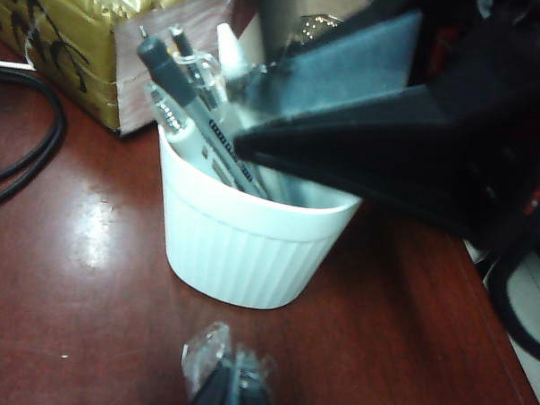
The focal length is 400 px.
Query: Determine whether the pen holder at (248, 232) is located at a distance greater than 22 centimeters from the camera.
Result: no
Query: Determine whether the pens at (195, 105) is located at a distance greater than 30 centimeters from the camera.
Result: no
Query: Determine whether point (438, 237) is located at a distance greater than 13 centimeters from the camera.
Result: yes
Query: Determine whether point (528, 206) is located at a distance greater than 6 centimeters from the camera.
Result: yes
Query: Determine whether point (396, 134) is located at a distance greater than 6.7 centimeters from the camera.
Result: yes
